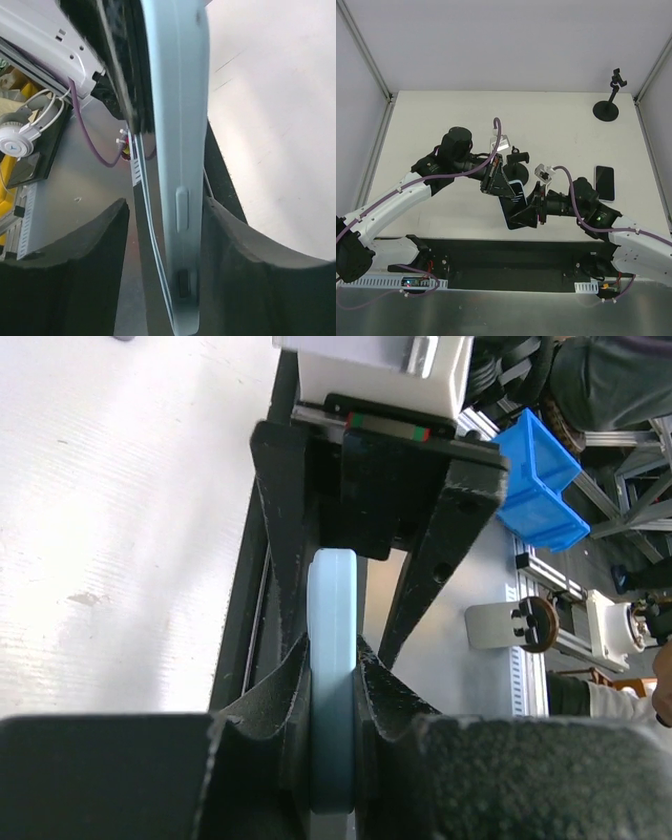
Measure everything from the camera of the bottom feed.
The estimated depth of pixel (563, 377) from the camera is 72.6 in.
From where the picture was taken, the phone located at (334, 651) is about 4.4 in away.
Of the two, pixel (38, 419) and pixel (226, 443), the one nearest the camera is pixel (38, 419).
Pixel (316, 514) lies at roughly 7.8 in from the camera.
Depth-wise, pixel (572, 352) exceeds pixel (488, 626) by 47.4 in.
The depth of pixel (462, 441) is 6.2 in.
